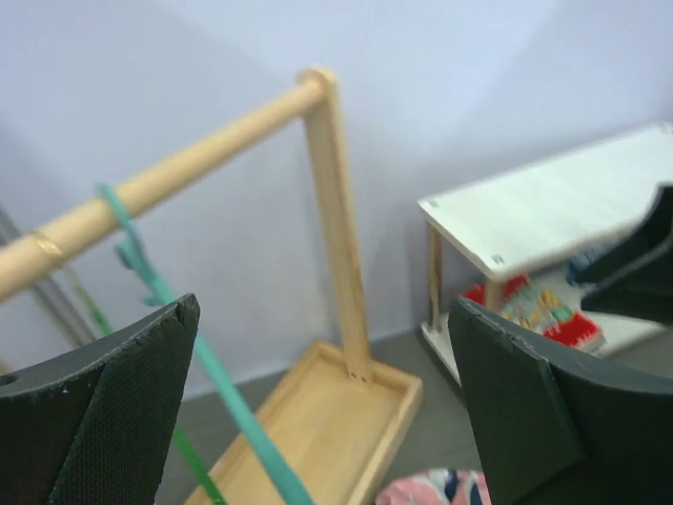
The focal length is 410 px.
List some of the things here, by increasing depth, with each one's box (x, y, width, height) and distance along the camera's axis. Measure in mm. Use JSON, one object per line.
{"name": "teal strap", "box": [99, 185, 214, 320], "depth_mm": 276}
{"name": "white shelf table", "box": [419, 123, 254, 260], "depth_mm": 574}
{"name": "wooden garment rack", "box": [0, 68, 422, 437], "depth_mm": 751}

